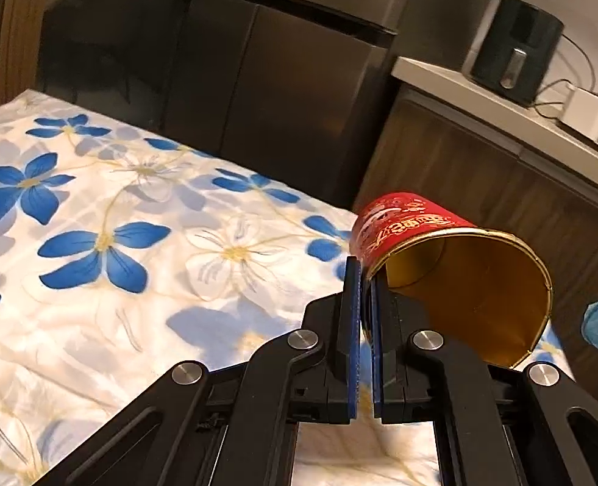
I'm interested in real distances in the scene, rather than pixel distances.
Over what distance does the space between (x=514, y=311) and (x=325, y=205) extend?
322 millimetres

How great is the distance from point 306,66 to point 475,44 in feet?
2.441

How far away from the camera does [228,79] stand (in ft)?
3.066

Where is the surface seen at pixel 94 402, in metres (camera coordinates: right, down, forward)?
(-0.115, 0.091, 0.169)

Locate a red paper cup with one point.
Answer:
(450, 277)

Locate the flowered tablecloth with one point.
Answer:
(66, 252)

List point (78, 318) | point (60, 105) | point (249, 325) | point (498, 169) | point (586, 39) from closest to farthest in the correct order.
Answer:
1. point (78, 318)
2. point (249, 325)
3. point (60, 105)
4. point (498, 169)
5. point (586, 39)

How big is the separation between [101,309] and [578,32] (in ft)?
4.617

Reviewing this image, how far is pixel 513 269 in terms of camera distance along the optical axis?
0.120m

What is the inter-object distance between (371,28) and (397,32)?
0.070 metres

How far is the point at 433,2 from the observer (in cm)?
70.6

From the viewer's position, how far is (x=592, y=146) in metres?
0.718

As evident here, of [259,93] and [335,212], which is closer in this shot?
[335,212]

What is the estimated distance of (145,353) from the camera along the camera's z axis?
20.6 centimetres

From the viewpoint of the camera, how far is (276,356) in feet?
0.251

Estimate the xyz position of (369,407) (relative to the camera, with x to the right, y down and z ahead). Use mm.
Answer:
(40, 106, 217)

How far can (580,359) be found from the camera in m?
0.709

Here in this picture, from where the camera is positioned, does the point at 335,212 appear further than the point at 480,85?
No

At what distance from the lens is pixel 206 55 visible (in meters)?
0.968
